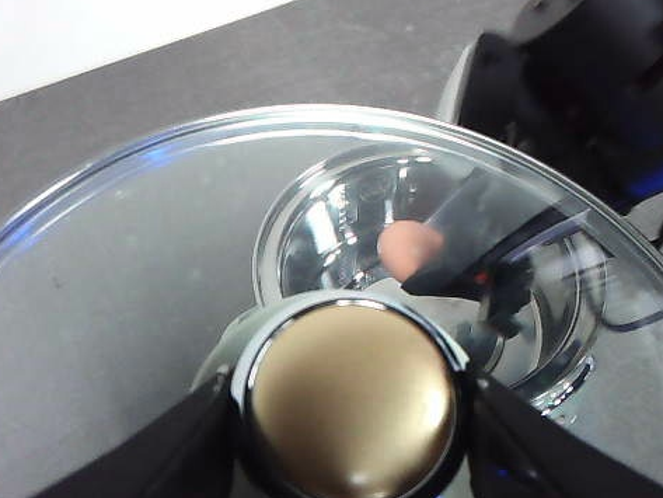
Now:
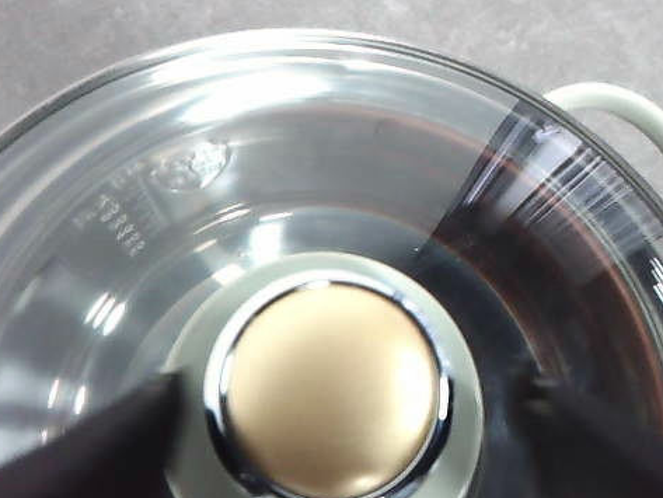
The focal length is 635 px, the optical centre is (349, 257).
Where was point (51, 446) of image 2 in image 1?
on the gripper
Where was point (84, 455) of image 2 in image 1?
on the gripper
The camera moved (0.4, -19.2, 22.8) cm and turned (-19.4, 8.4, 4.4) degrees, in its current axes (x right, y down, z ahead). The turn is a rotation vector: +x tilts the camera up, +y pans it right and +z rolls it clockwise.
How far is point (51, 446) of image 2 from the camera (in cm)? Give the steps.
Match in image 1: it moves with the camera, so can't triangulate
Depth by eye ≈ 9.6 cm
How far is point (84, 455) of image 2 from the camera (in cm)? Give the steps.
Match in image 1: it moves with the camera, so can't triangulate
Depth by eye ≈ 9.3 cm
